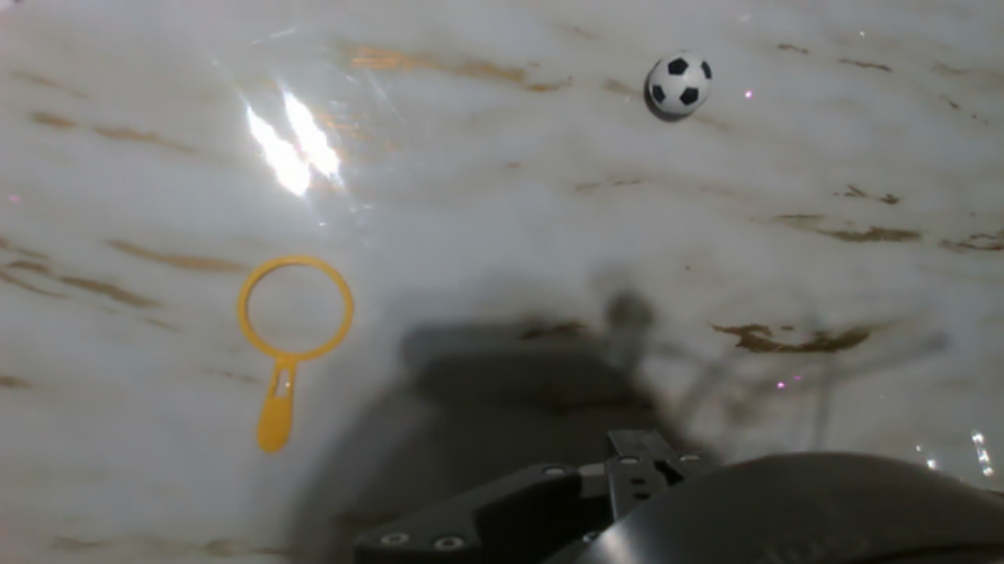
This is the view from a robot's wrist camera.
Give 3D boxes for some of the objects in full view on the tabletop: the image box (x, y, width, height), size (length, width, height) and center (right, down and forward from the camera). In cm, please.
1. small soccer ball: [646, 52, 66, 64], [3.3, 3.1, 3.2], [9.9, -11.3, 41.1] cm

